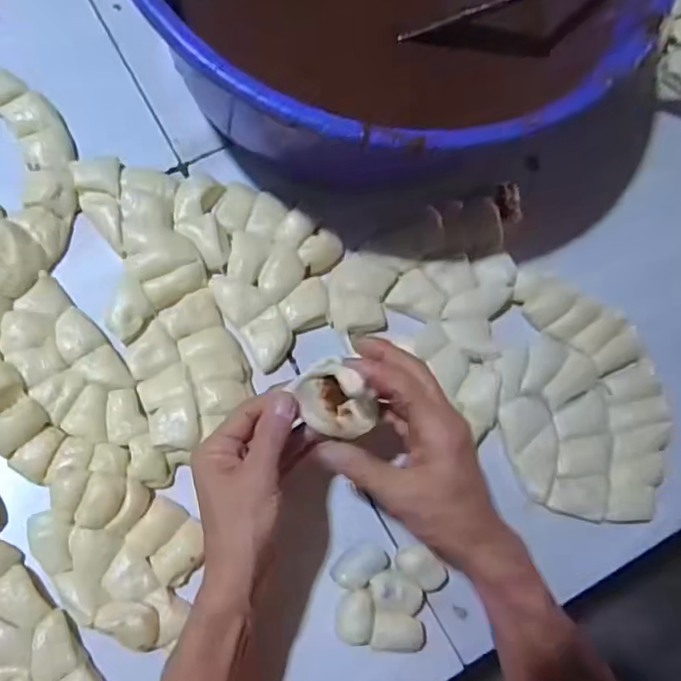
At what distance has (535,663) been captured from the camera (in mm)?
358

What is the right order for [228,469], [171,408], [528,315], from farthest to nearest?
[528,315]
[171,408]
[228,469]

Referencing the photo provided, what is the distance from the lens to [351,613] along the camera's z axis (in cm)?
42.4

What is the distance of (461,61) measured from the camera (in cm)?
68.2

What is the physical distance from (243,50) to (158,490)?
55.4cm

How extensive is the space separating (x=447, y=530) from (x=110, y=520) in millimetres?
244

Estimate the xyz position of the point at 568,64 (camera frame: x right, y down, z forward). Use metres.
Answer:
(0.200, -0.244, 0.627)

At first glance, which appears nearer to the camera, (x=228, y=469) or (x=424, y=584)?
(x=228, y=469)

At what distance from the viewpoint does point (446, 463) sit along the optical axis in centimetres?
35.4

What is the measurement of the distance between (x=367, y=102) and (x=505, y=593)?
57.3cm

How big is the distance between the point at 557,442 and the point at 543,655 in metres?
0.208

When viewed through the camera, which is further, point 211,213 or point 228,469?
point 211,213

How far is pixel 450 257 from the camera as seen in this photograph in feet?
1.783

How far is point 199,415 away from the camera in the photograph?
0.434m

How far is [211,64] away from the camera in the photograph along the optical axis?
39.0cm

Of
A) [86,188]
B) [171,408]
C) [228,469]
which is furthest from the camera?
[86,188]

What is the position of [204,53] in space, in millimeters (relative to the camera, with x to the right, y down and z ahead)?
(-91, -179, 390)

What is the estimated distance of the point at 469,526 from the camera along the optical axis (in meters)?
0.353

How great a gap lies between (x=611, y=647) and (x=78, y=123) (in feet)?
3.393

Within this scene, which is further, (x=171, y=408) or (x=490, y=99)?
(x=490, y=99)

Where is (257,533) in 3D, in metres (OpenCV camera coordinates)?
(-0.051, 0.119, 0.328)

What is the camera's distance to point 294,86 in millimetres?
747

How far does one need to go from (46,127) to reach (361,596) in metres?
0.472
